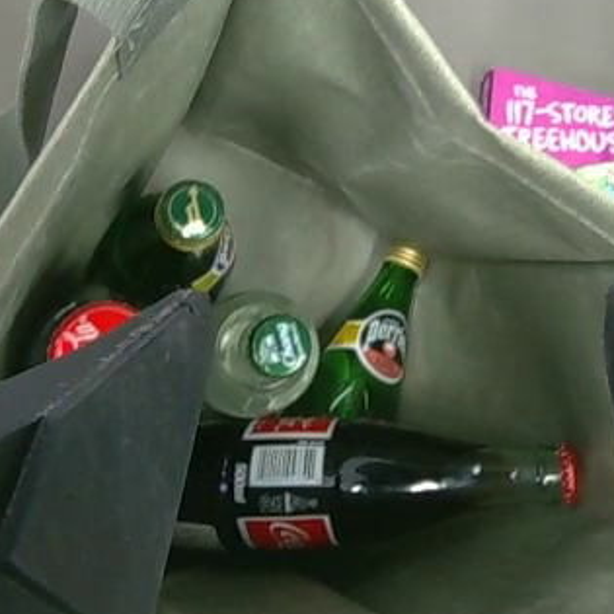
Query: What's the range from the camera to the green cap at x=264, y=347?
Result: Roughly 12.8 inches from the viewpoint.
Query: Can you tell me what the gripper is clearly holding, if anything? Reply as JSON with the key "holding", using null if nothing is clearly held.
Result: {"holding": null}
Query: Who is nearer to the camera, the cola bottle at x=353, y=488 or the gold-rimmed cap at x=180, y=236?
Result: Should be the gold-rimmed cap.
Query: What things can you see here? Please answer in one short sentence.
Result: Several glass bottles sit in a grey-green bag, with a pink book outside it and dark gripper parts in front.
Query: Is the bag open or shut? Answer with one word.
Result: Open
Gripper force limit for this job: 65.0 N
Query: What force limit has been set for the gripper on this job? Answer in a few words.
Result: 65.0 N
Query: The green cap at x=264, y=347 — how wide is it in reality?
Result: roughly 1.0 inches
